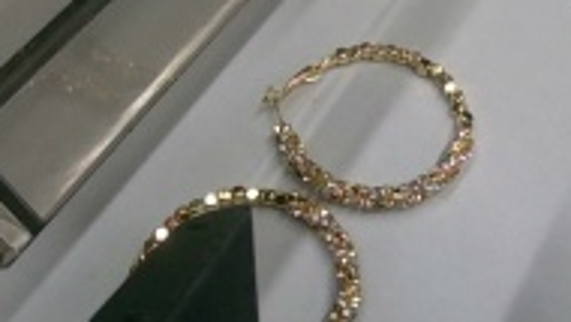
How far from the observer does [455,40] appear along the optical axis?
160mm

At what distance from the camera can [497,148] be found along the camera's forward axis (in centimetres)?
14.3

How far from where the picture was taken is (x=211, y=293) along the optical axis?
3.16 inches

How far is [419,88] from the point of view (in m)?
0.15

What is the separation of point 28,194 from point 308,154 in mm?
63

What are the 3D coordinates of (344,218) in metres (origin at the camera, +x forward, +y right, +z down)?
(0.138, 0.013, 0.012)

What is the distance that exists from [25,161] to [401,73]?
0.09 metres

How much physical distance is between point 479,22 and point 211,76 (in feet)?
0.22

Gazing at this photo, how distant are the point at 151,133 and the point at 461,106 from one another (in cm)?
7.0

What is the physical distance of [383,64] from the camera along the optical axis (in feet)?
0.52

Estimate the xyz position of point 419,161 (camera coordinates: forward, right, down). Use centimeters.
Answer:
(14.3, 3.0, 0.0)

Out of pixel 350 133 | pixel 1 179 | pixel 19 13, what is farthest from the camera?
pixel 19 13

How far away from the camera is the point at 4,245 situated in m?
0.10

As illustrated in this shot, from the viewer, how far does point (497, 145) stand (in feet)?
0.47

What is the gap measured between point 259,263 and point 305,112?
0.124 feet

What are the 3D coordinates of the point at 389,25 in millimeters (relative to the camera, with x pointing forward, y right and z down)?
(164, 26, -34)

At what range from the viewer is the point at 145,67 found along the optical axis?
161 mm

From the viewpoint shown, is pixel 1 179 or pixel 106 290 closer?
pixel 1 179

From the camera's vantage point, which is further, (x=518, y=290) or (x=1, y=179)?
(x=518, y=290)

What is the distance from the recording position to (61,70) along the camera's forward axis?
9.2 centimetres

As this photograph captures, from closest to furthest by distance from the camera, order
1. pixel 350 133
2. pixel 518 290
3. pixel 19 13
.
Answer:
pixel 518 290, pixel 350 133, pixel 19 13

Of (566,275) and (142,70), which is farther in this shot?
(142,70)

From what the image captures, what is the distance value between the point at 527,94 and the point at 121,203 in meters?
0.10
